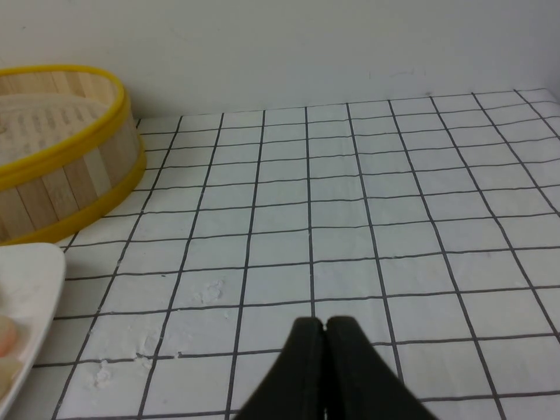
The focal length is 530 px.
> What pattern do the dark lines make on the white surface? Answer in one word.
Grid
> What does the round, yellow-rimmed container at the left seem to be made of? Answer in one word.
Wood
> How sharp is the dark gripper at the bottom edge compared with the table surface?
Blurry and out of focus
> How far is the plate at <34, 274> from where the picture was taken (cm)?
37.8 cm
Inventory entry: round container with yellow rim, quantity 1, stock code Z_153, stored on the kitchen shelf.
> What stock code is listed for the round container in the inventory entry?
The stock code listed is Z_153.
